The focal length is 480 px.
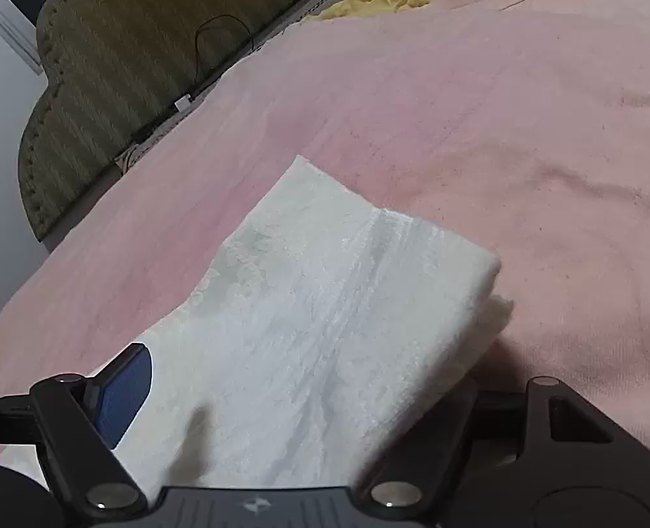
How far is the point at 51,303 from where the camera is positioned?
1.507 ft

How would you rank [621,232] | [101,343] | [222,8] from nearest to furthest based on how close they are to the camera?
[621,232] < [101,343] < [222,8]

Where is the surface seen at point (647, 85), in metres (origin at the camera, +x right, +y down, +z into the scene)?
(0.125, -0.064, 0.144)

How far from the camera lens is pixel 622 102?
0.15 meters

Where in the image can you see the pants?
[326,299]

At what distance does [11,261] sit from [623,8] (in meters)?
1.74

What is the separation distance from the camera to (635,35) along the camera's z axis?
0.535 ft

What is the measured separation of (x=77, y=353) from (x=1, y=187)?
4.518 feet

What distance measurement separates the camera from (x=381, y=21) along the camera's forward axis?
419 mm

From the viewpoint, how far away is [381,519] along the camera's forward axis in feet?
0.18

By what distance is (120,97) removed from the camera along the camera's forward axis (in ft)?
4.29

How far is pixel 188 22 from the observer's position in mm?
1282

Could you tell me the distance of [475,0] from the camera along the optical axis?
0.32 meters

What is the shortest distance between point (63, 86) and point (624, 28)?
1478 millimetres

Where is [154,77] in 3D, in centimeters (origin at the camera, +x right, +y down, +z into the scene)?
(-50.3, -56.2, 131.7)

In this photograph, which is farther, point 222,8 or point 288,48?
point 222,8

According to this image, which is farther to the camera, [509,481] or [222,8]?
[222,8]

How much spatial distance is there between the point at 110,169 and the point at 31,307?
3.210ft
